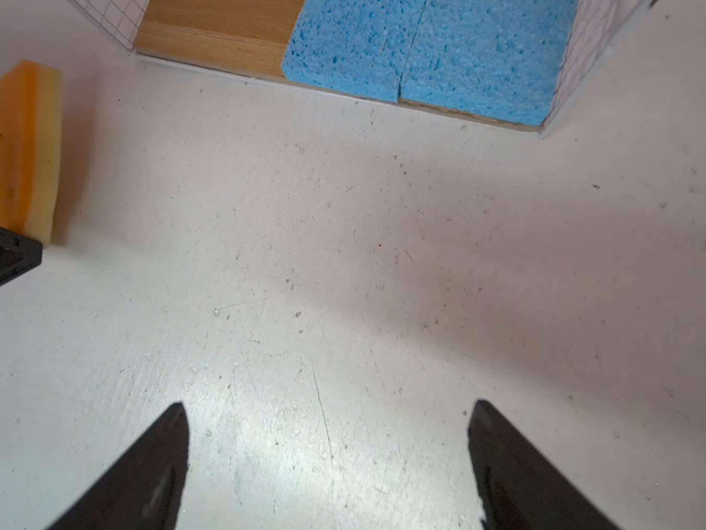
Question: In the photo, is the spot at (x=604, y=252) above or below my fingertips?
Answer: Above.

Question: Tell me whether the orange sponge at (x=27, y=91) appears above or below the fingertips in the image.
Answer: Above.

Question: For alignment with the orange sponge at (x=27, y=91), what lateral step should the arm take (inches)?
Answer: Left: 7.8 in.

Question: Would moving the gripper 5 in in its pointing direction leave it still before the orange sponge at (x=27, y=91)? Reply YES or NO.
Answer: YES.

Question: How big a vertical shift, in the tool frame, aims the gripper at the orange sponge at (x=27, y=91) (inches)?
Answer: Up: 2.1 in.

